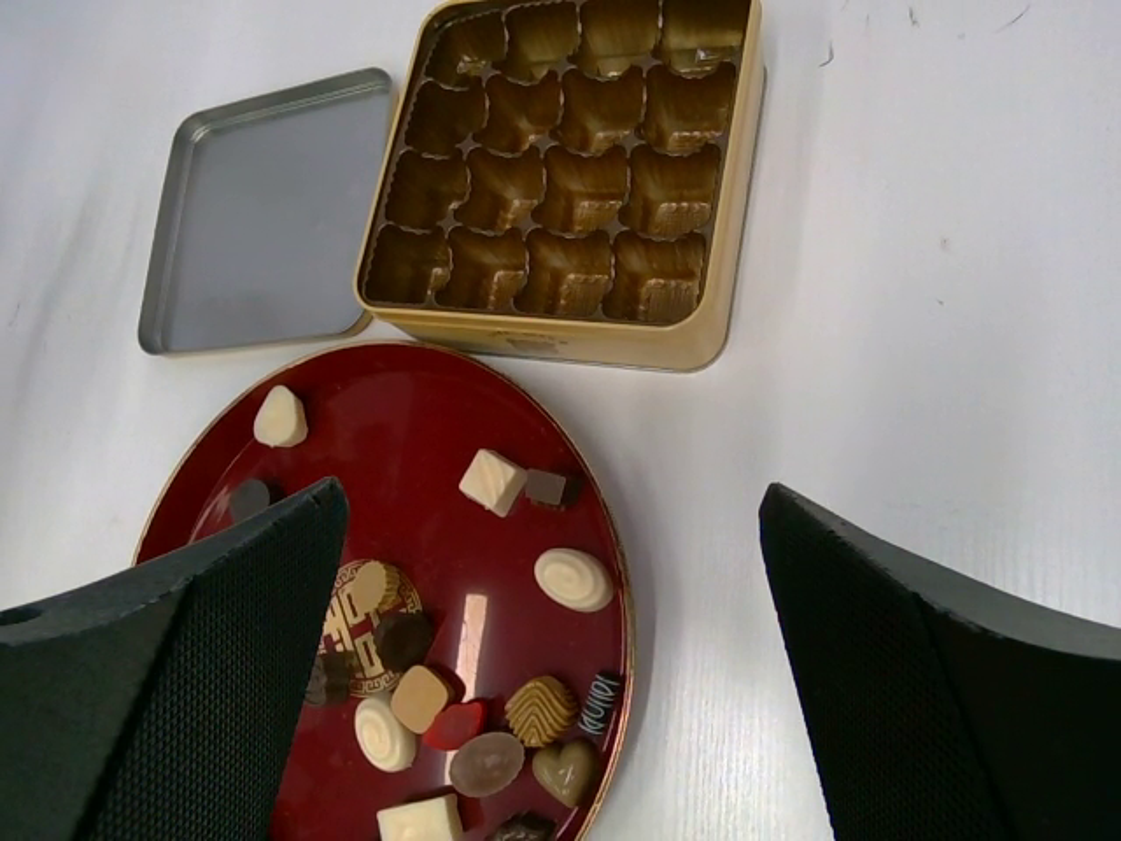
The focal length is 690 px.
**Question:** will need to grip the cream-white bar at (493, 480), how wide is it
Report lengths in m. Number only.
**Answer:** 0.027

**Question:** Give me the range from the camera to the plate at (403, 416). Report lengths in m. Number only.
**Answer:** 0.382

